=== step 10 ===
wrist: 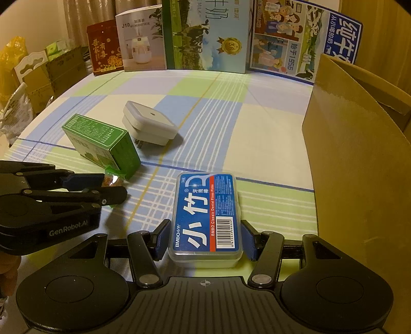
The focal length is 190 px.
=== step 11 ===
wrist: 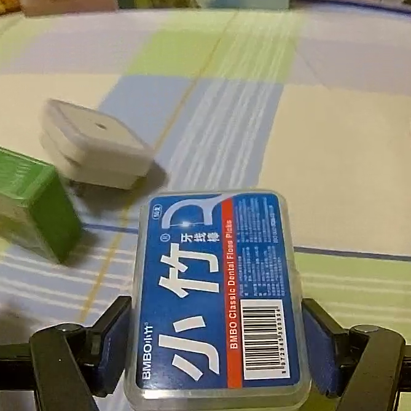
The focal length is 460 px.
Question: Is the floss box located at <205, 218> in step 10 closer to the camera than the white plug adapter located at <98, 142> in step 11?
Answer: yes

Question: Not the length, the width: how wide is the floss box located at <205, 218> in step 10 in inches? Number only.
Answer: 1.9

